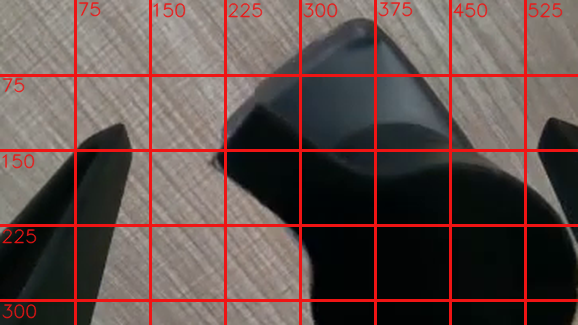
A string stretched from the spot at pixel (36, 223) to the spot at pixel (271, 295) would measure 123 mm.
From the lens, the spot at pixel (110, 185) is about 111 mm away.
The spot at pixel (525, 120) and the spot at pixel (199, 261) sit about 131 mm from each other.
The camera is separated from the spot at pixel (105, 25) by 180 mm.
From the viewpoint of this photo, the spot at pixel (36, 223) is 88 mm away.
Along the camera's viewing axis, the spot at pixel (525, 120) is 187 mm out.
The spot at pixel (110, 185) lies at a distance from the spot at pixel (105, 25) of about 90 mm.
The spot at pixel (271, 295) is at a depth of 198 mm.
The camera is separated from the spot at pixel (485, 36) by 182 mm.
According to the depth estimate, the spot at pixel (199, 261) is 196 mm from the camera.
